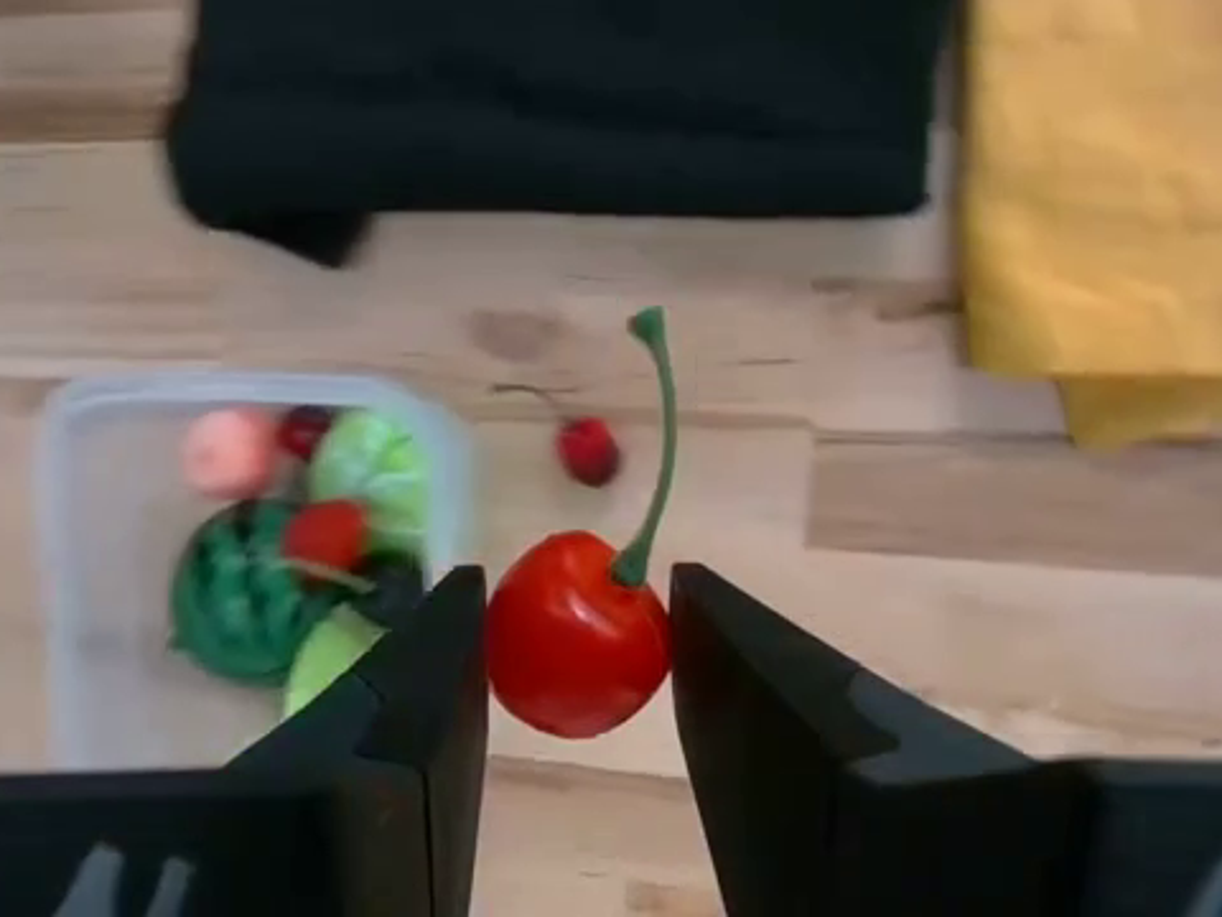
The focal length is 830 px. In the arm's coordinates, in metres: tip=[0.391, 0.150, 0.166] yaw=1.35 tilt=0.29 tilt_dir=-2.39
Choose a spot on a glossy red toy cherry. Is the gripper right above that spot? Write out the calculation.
Glossy red toy cherry: at (576, 632)
Spot straight below the gripper: (589, 599)
Gap right in the picture ≈ 0.000 m
Gap up in the picture ≈ 0.000 m
Picture right, in the arm's axes = (cos(yaw), sin(yaw)) = (cos(1.35), sin(1.35)) = (0.219, 0.976)
Picture up, in the arm's axes = (-sin(yaw), cos(yaw)) = (-0.976, 0.219)
Move = gap right × picture right + gap up × picture up = 0.000 × (0.219, 0.976) + 0.000 × (-0.976, 0.219) = (0.000, 0.000) m
New position = tip + move = (0.391, 0.150) + (0.000, 0.000) = (0.391, 0.150) m
Length of the move = √(0.000² + 0.000²) = 0.000 m
Lined up (within 0.02 m)? 0.000 < 0.02, so yes
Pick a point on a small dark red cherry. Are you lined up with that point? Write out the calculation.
Small dark red cherry: at (589, 452)
Spot straight below the gripper: (589, 599)
Gap right in the picture ≈ -0.023 m
Gap up in the picture ≈ -0.011 m (measured parallel to the ground, though from here the point appears above the landing spot)
Picture right, in the arm's axes = (cos(yaw), sin(yaw)) = (cos(1.35), sin(1.35)) = (0.219, 0.976)
Picture up, in the arm's axes = (-sin(yaw), cos(yaw)) = (-0.976, 0.219)
Move = gap right × picture right + gap up × picture up = -0.023 × (0.219, 0.976) + (-0.011) × (-0.976, 0.219) = (0.006, -0.025) m
New position = tip + move = (0.391, 0.150) + (0.006, -0.025) = (0.397, 0.125) m
Length of the move = √(0.006² + (-0.025)²) = 0.026 m
Lined up (within 0.02 m)? 0.026 ≥ 0.02, so no
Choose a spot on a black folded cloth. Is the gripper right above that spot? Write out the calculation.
Black folded cloth: at (558, 105)
Spot straight below the gripper: (589, 599)
Gap right in the picture ≈ -0.035 m
Gap up in the picture ≈ 0.097 m
Picture right, in the arm's axes = (cos(yaw), sin(yaw)) = (cos(1.35), sin(1.35)) = (0.219, 0.976)
Picture up, in the arm's axes = (-sin(yaw), cos(yaw)) = (-0.976, 0.219)
Move = gap right × picture right + gap up × picture up = -0.035 × (0.219, 0.976) + 0.097 × (-0.976, 0.219) = (-0.102, -0.013) m
New position = tip + move = (0.391, 0.150) + (-0.102, -0.013) = (0.289, 0.137) m
Length of the move = √((-0.102)² + (-0.013)²) = 0.103 m
Lined up (within 0.02 m)? 0.103 ≥ 0.02, so no
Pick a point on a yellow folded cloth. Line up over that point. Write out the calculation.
Yellow folded cloth: at (1144, 189)
Spot straight below the gripper: (589, 599)
Gap right in the picture ≈ 0.130 m
Gap up in the picture ≈ 0.068 m
Picture right, in the arm's axes = (cos(yaw), sin(yaw)) = (cos(1.35), sin(1.35)) = (0.219, 0.976)
Picture up, in the arm's axes = (-sin(yaw), cos(yaw)) = (-0.976, 0.219)
Move = gap right × picture right + gap up × picture up = 0.130 × (0.219, 0.976) + 0.068 × (-0.976, 0.219) = (-0.038, 0.142) m
New position = tip + move = (0.391, 0.150) + (-0.038, 0.142) = (0.353, 0.292) m
Length of the move = √((-0.038)² + 0.142²) = 0.147 m
Lined up before moving (within 0.02 m)? 0.147 ≥ 0.02, so no
